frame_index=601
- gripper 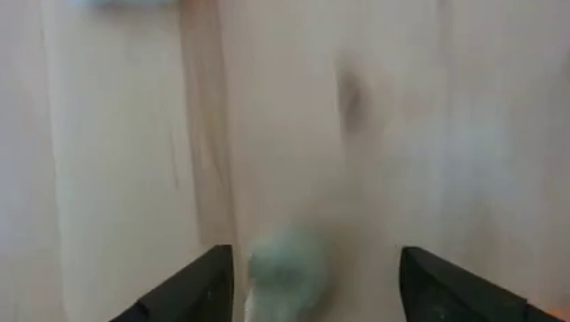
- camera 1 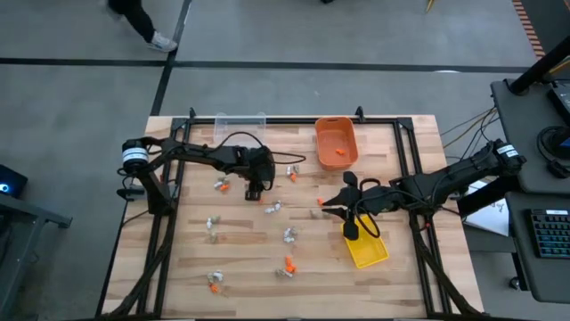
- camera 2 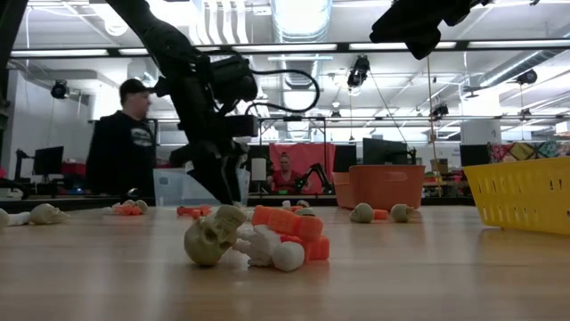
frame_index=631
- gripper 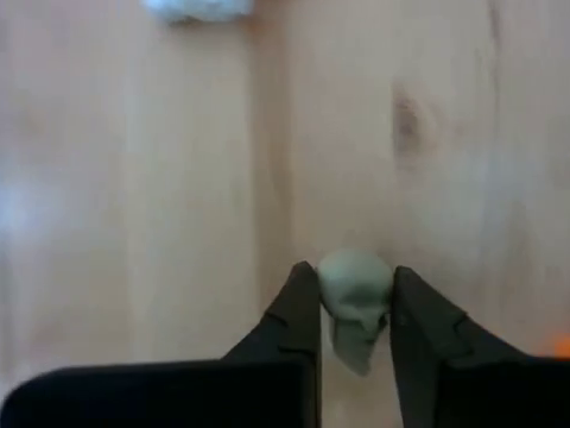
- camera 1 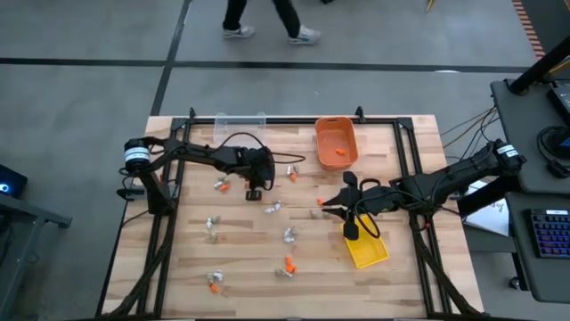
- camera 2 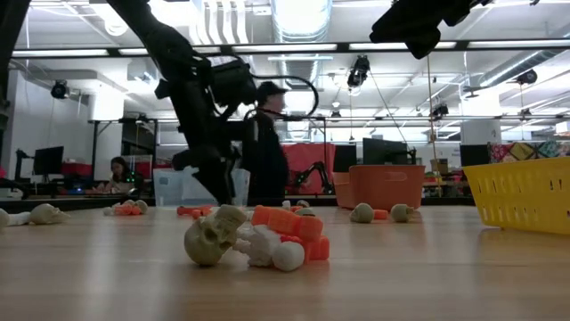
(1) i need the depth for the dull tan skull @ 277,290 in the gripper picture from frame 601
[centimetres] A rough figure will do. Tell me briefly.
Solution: The depth is 12 centimetres.
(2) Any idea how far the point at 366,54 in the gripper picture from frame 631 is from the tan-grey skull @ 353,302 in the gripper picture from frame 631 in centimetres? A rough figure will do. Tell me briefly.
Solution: About 8 centimetres, straight-line.
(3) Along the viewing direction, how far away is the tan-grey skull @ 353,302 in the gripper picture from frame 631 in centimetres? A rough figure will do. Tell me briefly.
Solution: Its depth is about 10 centimetres.
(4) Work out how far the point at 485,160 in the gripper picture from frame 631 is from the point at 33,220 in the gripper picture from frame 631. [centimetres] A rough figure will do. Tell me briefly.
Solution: The distance is about 15 centimetres.
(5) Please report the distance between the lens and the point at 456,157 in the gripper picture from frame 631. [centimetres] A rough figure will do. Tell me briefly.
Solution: 11 centimetres or so.
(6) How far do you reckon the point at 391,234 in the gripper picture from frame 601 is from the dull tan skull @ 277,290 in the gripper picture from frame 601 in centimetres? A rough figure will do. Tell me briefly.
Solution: Estimated: 4 centimetres.
